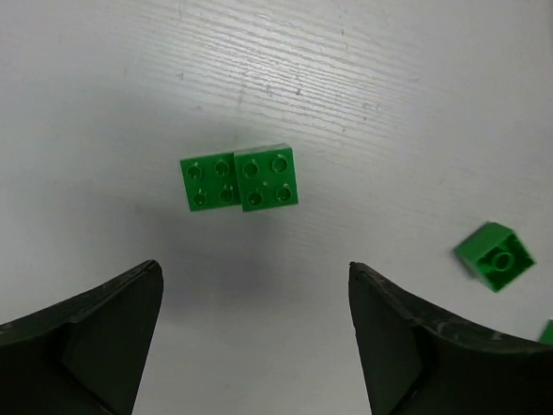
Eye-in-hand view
Q: If the gripper swept sideways toward the dark green lego located at 494,253, which of its sides, right or left, would the gripper reach first, as seen from the camera?
A: Left
Q: If a finger tracing straight across the picture must touch the dark green lego located at 494,253 before the small green brick located at 208,176, does it start from the right or left?
A: Right
Q: Suppose the image is rotated 180 degrees. Which of the small green brick located at 208,176 or the dark green lego located at 494,253 would end up nearer the bottom edge?
A: The small green brick
